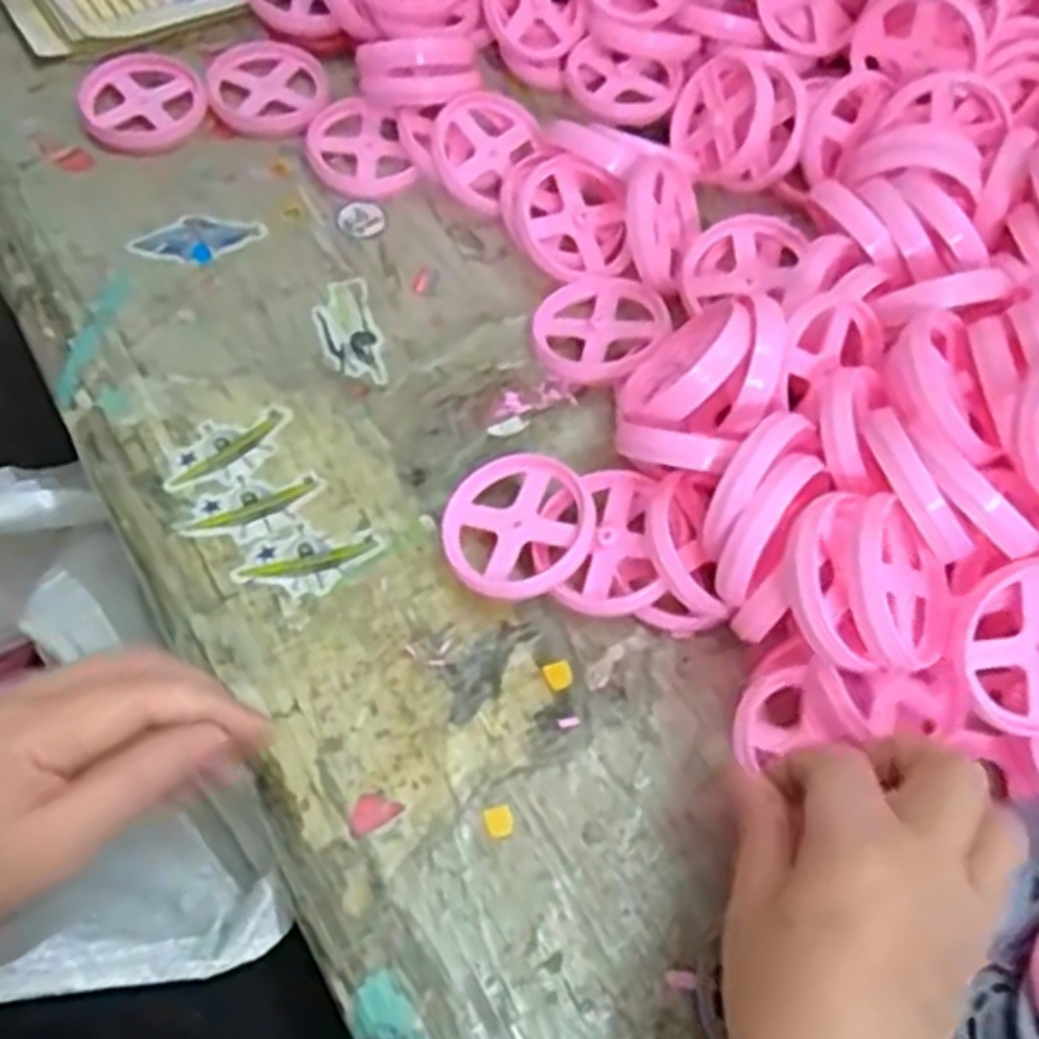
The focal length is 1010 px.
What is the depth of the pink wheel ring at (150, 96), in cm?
54.3
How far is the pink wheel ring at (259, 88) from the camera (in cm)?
55.4
